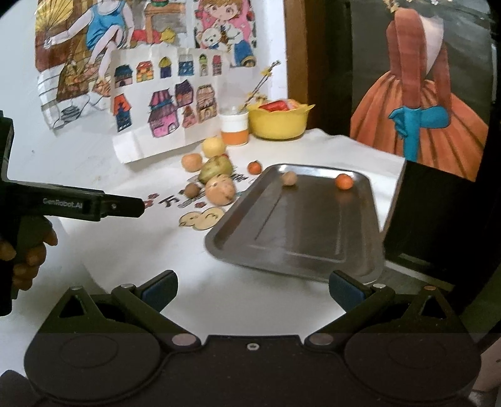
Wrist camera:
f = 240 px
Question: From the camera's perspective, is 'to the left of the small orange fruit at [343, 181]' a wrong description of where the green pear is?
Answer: no

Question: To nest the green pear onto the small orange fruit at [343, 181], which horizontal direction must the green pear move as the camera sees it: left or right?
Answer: right

